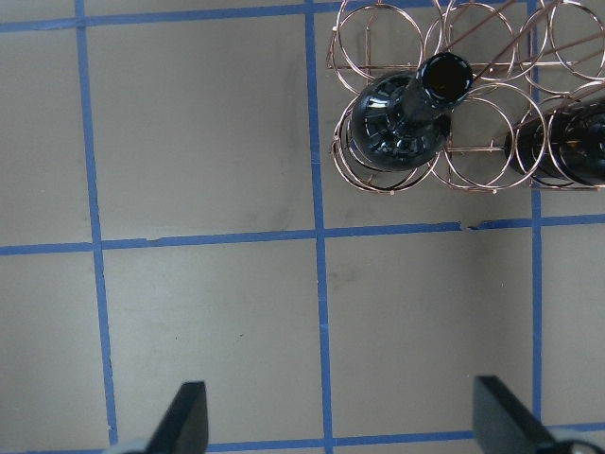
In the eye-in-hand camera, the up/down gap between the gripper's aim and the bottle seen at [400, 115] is 0.12 metres up.
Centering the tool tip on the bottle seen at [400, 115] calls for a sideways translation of 0.05 metres right.
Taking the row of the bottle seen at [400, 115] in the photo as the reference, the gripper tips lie below it.
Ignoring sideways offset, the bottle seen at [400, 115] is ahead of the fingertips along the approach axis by 0.13 metres.
